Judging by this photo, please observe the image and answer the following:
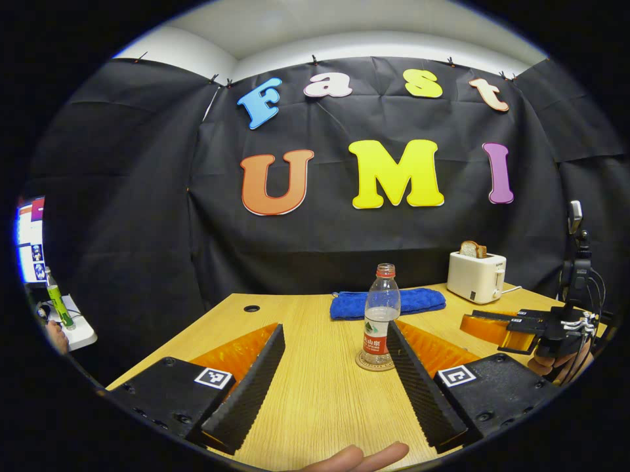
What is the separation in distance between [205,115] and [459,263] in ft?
4.10

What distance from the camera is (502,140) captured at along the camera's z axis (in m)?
0.50

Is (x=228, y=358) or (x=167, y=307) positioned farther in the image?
(x=167, y=307)

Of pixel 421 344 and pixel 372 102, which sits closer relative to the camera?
pixel 421 344

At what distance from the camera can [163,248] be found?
2.048 feet

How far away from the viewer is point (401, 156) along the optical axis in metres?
0.65

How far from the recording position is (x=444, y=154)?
2.027 feet

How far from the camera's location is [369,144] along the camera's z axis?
673mm

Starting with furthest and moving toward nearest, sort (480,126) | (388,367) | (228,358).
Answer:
(480,126) > (388,367) > (228,358)

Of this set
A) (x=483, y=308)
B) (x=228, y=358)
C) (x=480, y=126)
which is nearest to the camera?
(x=228, y=358)

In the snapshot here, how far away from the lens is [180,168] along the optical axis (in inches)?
26.68

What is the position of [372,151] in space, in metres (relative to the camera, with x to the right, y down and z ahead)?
(0.196, -0.343, 0.672)

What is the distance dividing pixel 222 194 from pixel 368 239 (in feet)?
1.87

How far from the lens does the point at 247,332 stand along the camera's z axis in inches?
17.22

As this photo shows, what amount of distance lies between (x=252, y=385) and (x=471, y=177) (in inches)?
34.21

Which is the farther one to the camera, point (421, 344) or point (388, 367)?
point (388, 367)

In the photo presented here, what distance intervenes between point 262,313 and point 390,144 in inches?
30.05

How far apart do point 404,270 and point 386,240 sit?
0.456 ft

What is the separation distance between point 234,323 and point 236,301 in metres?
0.18

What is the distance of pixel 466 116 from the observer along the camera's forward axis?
1.875 ft

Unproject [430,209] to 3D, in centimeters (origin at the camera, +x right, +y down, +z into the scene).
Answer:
(39.2, -10.7, 63.7)

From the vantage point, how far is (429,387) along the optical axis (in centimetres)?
5.6

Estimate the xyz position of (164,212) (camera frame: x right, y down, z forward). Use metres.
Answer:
(-0.562, -0.103, 0.629)
